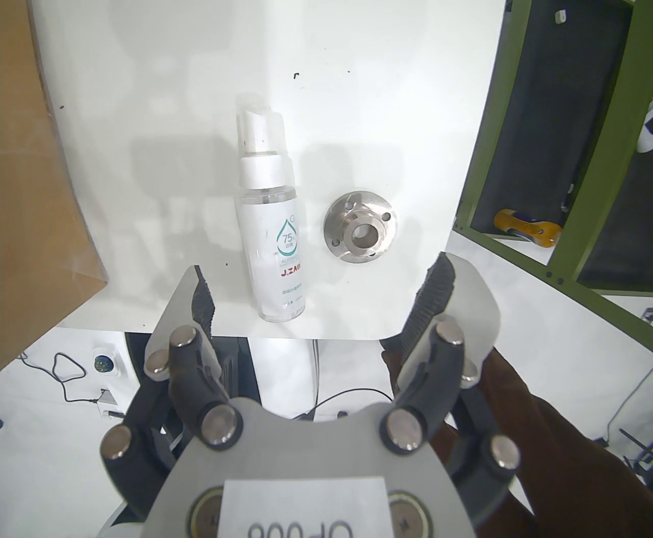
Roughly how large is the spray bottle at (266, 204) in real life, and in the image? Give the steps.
Real size ≈ 14.1 cm
Edges: (258, 109), (276, 321)
Size in pixels = sqrt((276 - 258)^2 + (321 - 109)^2) = 213 px
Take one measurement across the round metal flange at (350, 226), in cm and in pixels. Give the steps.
Real size ≈ 5.5 cm
Edges: (323, 226), (396, 226)
Size in pixels = 396 - 323 = 73 px
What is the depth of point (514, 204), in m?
0.71
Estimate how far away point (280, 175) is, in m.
0.15
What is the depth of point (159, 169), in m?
0.17
